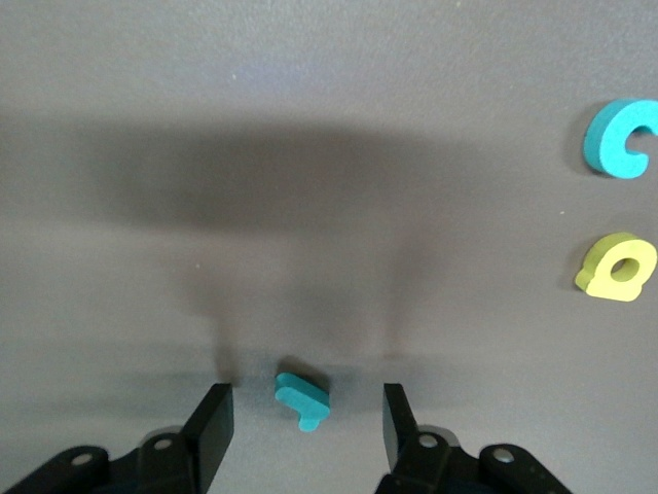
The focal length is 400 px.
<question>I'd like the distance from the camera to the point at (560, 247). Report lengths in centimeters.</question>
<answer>Approx. 14.7 centimetres.</answer>
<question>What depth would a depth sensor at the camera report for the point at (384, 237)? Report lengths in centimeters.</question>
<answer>Approx. 13.7 centimetres.</answer>
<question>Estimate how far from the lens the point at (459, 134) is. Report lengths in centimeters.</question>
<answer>Approx. 12.5 centimetres.</answer>
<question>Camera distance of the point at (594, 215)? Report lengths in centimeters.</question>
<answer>Approx. 14.3 centimetres.</answer>
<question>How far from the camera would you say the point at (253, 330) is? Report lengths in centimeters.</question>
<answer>Approx. 14.6 centimetres.</answer>
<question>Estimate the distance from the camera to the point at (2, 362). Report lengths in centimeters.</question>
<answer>Approx. 14.0 centimetres.</answer>
